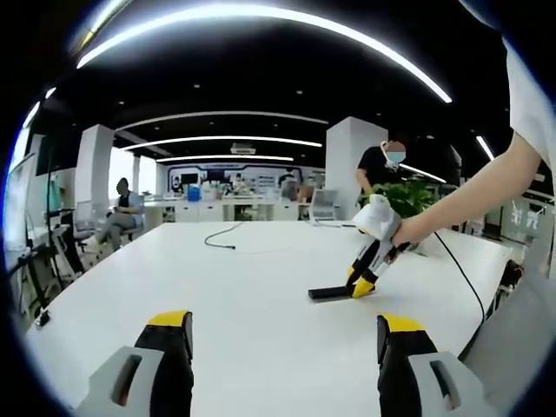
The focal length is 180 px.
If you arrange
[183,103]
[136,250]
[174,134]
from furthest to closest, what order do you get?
[174,134] > [183,103] > [136,250]

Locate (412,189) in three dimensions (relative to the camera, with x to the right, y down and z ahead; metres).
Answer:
(0.549, -0.145, 0.661)

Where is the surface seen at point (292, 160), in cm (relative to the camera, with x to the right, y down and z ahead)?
(13.9, -164.2, 463.9)

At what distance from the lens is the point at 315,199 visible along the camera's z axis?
2.662 meters

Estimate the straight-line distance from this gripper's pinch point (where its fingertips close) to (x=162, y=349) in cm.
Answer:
8.9

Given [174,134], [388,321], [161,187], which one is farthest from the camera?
[161,187]

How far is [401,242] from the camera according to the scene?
28.7 cm

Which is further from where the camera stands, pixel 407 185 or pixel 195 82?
pixel 195 82

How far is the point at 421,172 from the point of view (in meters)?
3.934

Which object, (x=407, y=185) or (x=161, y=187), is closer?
(x=407, y=185)

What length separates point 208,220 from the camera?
7.946ft

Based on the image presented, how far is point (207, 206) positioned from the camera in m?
2.418

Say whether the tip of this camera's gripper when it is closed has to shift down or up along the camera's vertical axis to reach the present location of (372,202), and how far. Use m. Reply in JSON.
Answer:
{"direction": "up", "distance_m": 0.085}

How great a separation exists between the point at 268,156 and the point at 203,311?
4.649 metres

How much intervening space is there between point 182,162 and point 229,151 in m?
1.456

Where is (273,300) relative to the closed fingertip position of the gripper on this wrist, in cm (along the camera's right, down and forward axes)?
(-2.4, 10.1, 21.2)

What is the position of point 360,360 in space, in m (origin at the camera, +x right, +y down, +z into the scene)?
(0.100, 0.186, 0.182)

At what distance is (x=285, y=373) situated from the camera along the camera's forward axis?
16.9 centimetres

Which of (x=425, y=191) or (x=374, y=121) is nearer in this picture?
(x=425, y=191)

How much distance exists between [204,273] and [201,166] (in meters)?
4.904

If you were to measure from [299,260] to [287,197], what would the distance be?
2.736 m

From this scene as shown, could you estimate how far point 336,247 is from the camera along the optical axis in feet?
2.246

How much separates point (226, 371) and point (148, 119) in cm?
401.5

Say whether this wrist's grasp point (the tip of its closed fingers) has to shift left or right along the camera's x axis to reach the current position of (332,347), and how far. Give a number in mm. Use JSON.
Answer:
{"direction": "right", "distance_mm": 67}

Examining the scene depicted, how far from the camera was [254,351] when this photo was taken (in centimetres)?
20.3

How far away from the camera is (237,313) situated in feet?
0.935

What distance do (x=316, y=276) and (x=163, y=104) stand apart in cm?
338.0
